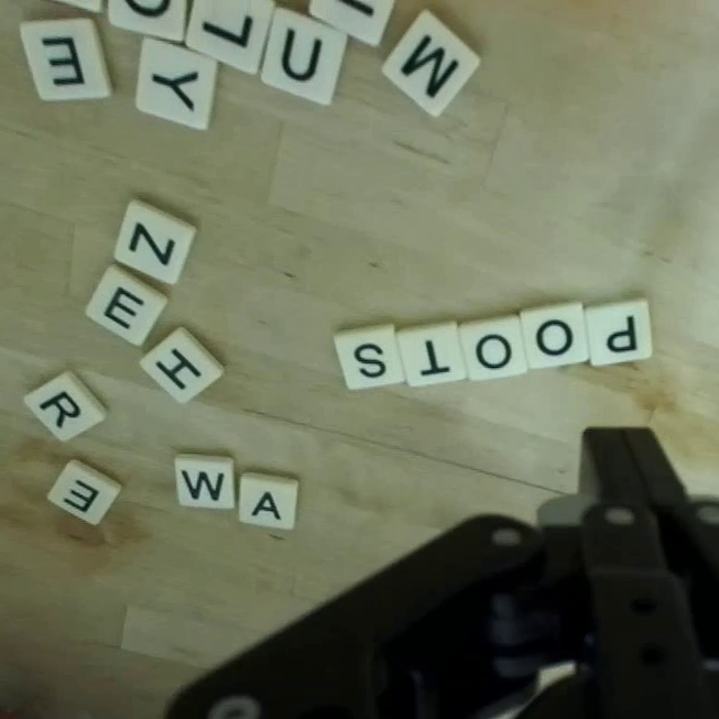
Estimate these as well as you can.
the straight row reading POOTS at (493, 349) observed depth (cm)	24.2
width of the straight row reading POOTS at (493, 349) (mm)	18
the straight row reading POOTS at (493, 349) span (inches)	3.7
